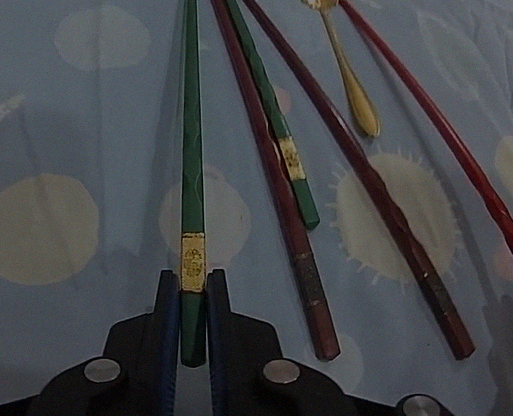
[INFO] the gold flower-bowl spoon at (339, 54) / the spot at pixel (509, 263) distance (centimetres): 13.7
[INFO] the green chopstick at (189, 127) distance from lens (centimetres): 17.1
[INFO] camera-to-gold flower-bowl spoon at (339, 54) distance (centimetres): 22.7
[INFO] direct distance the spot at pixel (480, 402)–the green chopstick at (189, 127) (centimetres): 16.3
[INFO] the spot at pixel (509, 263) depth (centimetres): 19.1
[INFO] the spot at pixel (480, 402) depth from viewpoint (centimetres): 15.8
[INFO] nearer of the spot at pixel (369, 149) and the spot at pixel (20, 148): spot at pixel (20, 148)
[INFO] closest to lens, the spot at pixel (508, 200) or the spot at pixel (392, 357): spot at pixel (392, 357)
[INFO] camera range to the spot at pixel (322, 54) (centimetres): 22.5
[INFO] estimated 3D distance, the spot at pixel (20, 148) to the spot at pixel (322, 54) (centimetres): 15.4
